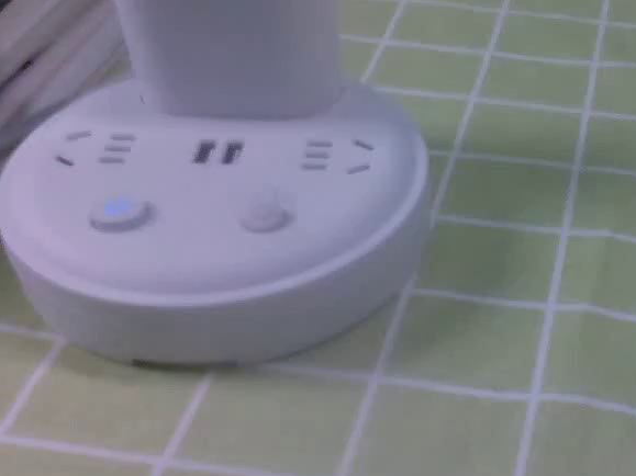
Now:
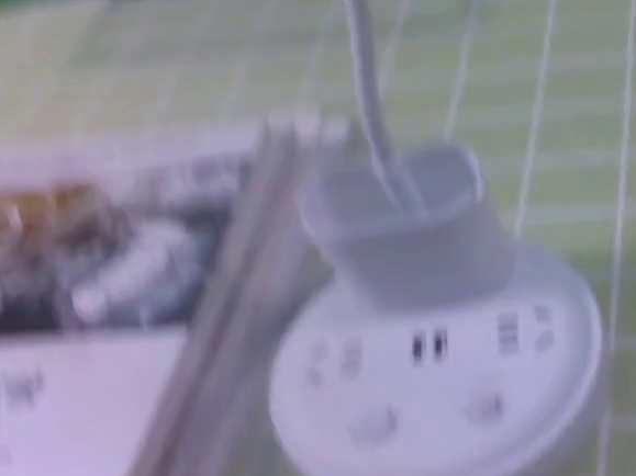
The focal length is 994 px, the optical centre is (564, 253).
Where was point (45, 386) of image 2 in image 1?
out of view
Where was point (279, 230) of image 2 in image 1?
[74, 41]
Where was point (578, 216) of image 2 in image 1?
[424, 95]
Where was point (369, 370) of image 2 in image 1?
[138, 163]
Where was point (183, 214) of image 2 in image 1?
out of view
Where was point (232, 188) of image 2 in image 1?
out of view
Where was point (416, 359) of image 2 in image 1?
[199, 160]
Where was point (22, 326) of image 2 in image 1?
out of view
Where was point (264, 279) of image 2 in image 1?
[40, 82]
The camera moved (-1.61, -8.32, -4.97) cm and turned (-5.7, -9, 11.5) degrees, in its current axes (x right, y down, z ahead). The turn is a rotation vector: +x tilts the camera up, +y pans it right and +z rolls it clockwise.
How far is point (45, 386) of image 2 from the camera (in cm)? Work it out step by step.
Same point in image 1: out of view, so can't triangulate
Depth ≈ 40.0 cm
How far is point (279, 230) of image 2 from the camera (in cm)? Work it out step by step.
Same point in image 1: (74, 41)
Lens distortion: small
Corrected for the turn = (74, 41) rotated by (5.7, 9, -11.5) degrees = (207, 36)
Shift in y = 36 - 230 = -194 px
Pixels from centre = 36 - 253 = -217 px
Depth = (focal length × move down - pixels from centre × move ahead) / shift = (994 × (-8.32) - (-217) × (-4.97)) / (-194) = (-8270.08 - 1078.49) / (-194) = -9348.57 / (-194) = 48.2 cm
